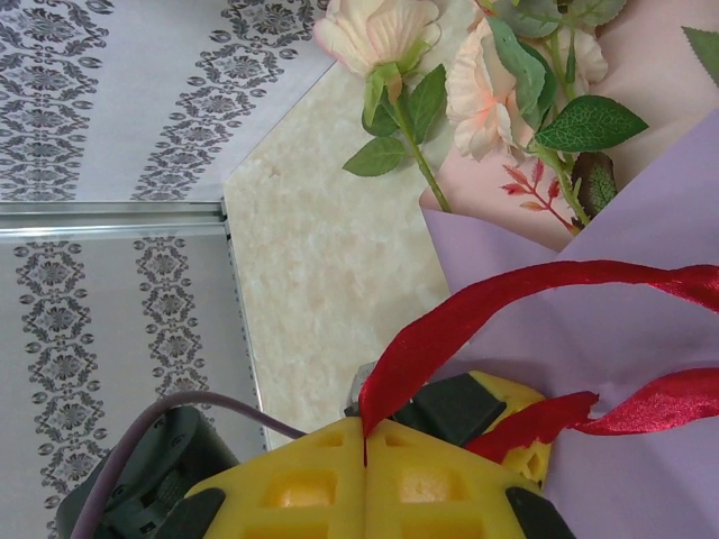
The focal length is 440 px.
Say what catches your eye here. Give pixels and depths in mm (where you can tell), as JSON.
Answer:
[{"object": "flowers", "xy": [381, 28], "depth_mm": 274}, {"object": "red ribbon", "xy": [473, 303]}]

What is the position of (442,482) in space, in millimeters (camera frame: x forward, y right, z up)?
(71, 13, -34)

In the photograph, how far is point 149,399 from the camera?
0.589m

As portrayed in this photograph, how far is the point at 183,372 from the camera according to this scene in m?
0.620

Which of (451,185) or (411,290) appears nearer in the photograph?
(451,185)

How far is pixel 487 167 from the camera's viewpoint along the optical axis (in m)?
0.267

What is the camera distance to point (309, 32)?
332mm

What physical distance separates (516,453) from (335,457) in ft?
0.586

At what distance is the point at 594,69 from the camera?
0.645ft

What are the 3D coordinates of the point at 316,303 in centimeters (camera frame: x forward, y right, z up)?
(44.0, -4.3, -2.9)

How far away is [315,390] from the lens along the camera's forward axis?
1.510 ft

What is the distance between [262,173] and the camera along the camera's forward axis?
19.83 inches

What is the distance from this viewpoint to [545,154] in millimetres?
196

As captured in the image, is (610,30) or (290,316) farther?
(290,316)

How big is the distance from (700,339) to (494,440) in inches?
3.77

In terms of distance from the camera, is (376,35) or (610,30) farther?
(376,35)

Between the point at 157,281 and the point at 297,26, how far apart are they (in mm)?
429

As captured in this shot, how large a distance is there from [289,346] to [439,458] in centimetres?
43.6
